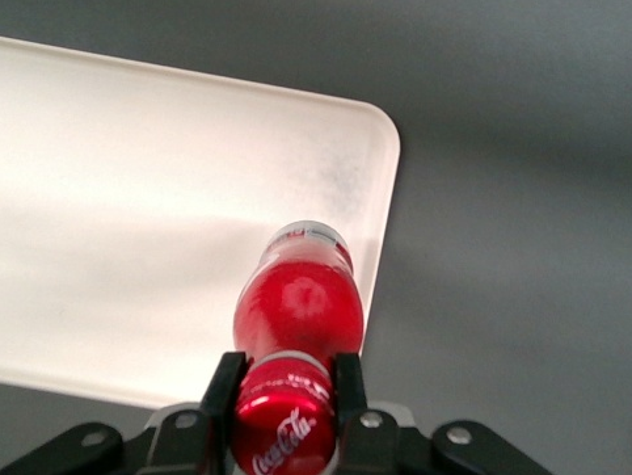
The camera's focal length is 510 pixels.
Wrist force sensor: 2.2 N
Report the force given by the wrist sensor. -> The wrist force sensor reads 2.2 N.
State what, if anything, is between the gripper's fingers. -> The gripper has a red Coca-Cola bottle between its fingers.
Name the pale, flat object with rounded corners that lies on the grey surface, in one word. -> Tray
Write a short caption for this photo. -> Robot gripper with a Coca-Cola bottle
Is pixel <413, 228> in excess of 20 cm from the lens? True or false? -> True
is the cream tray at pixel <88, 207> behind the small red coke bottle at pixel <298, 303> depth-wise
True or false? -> True
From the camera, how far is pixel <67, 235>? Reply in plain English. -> I'd say 39.9 cm.
